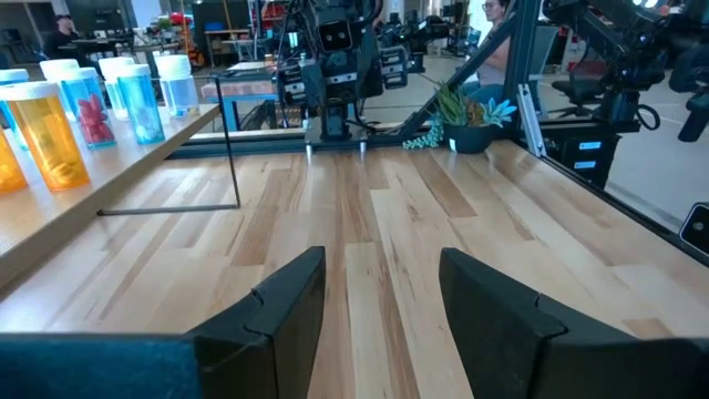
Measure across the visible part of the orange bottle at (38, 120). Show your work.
Physical size ≈ 6.5 cm
Edges: (25, 82), (63, 190)
Size in the image = √((63 - 25)² + (190 - 82)²) = 114 px
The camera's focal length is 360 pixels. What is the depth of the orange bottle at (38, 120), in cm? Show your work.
Distance = focal length × physical size / size in the image = 360 × 6.5 / 114 = 20.5 cm
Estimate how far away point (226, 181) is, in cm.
61.0
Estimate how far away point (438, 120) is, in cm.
69.6
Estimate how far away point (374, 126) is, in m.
0.754
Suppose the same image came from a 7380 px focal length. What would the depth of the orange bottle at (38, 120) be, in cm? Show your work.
Distance = focal length × physical size / size in the image = 7380 × 6.5 / 114 = 420.8 cm
